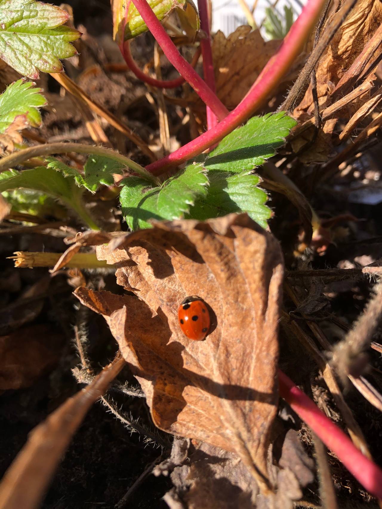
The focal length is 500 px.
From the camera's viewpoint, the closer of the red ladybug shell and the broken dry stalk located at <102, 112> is the red ladybug shell.
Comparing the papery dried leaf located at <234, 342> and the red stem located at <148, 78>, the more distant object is the red stem.
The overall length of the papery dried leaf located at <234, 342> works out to 41 mm.
